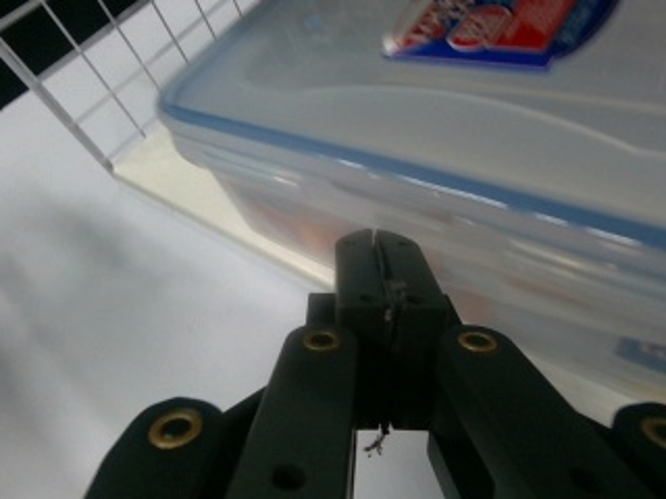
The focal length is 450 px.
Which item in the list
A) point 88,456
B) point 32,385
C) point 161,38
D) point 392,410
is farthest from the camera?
point 161,38

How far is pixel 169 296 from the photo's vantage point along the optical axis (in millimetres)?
205

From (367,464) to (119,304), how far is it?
5.38 inches

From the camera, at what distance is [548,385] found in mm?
66

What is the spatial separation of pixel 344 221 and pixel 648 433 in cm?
8.9

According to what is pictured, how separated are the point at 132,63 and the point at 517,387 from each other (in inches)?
15.99

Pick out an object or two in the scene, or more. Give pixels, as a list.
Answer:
- box (556, 198)

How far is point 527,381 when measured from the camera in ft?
0.219

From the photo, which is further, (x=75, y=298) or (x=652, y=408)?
(x=75, y=298)

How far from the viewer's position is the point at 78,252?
0.792ft

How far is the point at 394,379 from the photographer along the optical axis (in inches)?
3.28

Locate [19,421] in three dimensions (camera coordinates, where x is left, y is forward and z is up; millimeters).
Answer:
(130, 184, -71)

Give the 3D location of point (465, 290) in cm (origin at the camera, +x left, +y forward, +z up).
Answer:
(-3.5, 11.9, -1.1)

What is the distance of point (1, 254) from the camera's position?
0.260 metres

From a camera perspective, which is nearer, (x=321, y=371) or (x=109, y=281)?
(x=321, y=371)

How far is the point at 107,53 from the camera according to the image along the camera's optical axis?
407 millimetres

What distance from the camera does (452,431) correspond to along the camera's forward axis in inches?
2.93

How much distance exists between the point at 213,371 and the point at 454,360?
0.126 meters
